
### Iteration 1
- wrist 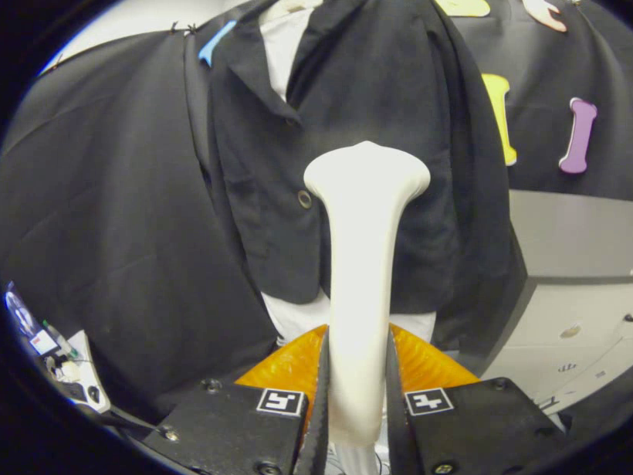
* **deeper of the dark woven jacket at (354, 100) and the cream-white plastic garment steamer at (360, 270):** the dark woven jacket
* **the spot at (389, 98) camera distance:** 0.231 metres
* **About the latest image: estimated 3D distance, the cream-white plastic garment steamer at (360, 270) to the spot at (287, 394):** 0.081 metres
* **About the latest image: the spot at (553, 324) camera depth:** 0.200 metres

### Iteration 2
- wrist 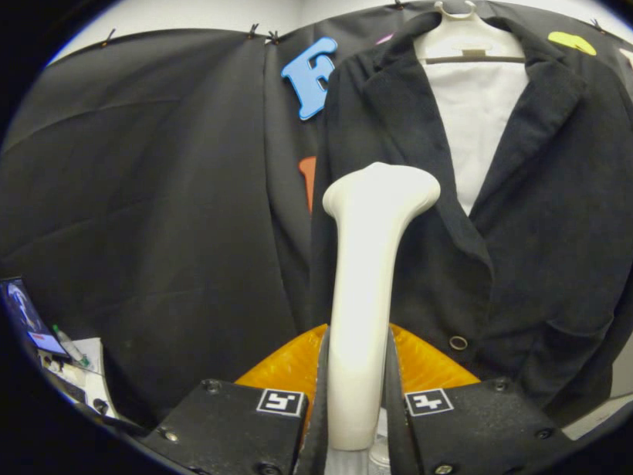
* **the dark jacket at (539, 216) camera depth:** 0.150 metres
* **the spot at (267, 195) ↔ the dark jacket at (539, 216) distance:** 0.888 metres
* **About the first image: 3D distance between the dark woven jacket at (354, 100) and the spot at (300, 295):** 0.342 metres

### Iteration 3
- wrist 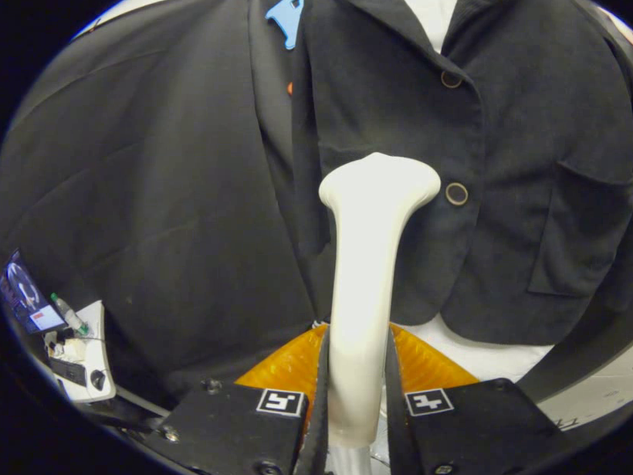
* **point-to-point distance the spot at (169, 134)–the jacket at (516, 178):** 0.852 metres
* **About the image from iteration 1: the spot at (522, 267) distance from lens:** 0.209 metres
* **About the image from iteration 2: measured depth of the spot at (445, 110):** 0.195 metres
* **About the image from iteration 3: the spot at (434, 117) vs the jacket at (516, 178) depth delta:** 0.023 metres
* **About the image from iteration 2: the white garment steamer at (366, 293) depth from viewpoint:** 0.120 metres
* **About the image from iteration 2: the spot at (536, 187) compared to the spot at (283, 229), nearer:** the spot at (536, 187)
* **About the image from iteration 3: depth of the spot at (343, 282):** 0.129 metres
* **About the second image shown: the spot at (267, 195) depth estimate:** 0.935 metres
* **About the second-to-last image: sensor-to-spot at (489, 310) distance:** 0.193 metres
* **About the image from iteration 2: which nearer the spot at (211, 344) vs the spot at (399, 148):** the spot at (399, 148)
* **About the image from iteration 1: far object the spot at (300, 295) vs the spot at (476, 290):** the spot at (300, 295)
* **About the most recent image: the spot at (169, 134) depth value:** 0.615 metres
